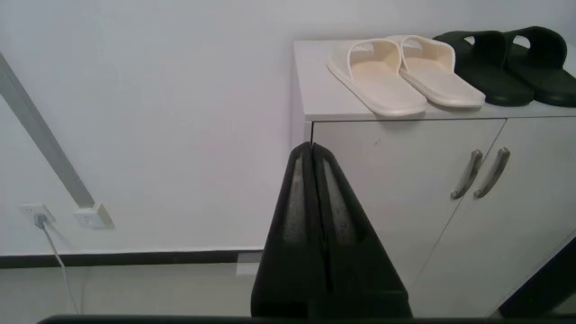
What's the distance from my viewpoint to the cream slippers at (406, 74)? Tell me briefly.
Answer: Along the camera's viewing axis, the cream slippers at (406, 74) is 35.7 centimeters out.
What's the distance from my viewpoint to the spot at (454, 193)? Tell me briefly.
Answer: Along the camera's viewing axis, the spot at (454, 193) is 39.9 centimeters out.
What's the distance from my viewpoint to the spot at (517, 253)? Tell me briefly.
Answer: Along the camera's viewing axis, the spot at (517, 253) is 51.3 centimeters out.
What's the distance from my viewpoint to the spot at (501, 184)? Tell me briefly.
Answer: Along the camera's viewing axis, the spot at (501, 184) is 39.8 centimeters out.
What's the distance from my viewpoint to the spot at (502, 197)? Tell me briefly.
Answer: Along the camera's viewing axis, the spot at (502, 197) is 41.6 centimeters out.
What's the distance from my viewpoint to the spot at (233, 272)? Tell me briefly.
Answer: Along the camera's viewing axis, the spot at (233, 272) is 86.4 centimeters out.
